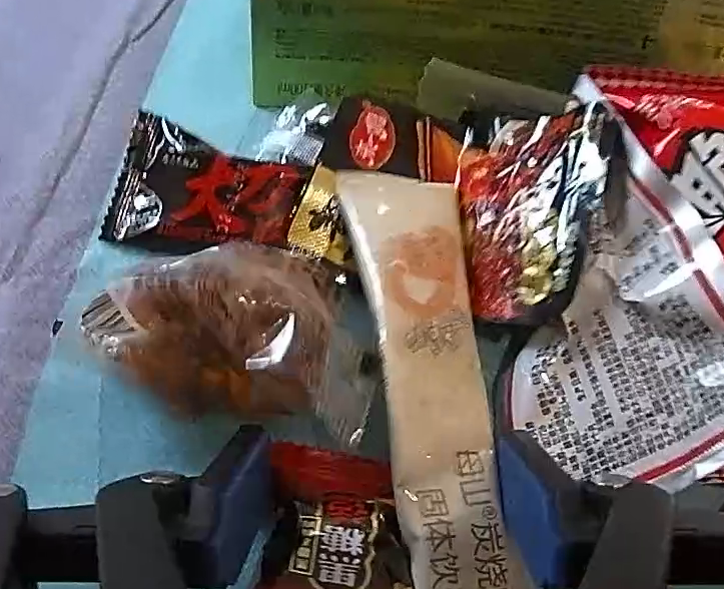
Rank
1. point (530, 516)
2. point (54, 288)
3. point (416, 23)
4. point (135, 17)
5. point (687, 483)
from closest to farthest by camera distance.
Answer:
1. point (530, 516)
2. point (687, 483)
3. point (54, 288)
4. point (416, 23)
5. point (135, 17)

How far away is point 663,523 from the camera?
8.7 cm

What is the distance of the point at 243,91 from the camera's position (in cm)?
26.1

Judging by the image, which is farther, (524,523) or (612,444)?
(612,444)

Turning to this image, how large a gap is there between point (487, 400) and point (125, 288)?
0.087 m

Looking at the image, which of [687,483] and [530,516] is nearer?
[530,516]

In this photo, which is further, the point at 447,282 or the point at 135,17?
the point at 135,17

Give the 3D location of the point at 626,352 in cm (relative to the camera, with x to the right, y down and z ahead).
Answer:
(5.7, 1.3, 15.6)

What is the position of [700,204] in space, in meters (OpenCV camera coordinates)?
(0.078, -0.020, 0.161)

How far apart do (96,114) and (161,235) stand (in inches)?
3.14

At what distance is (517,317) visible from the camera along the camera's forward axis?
0.172m

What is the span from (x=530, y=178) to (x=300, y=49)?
97mm

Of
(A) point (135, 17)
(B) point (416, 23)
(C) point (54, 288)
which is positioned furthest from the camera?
(A) point (135, 17)

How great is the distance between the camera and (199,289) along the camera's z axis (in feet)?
0.528

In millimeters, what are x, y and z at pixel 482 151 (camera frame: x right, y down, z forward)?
(33, -39, 203)

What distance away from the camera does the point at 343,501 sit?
14.9cm

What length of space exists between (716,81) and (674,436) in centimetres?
9.6

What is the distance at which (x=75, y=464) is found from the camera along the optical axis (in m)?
0.164

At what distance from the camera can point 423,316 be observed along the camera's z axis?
0.546ft

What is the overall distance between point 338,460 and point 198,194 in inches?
3.43

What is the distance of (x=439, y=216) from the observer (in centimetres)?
18.3

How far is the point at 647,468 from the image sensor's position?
14.2cm

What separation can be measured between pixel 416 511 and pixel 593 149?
9.5cm
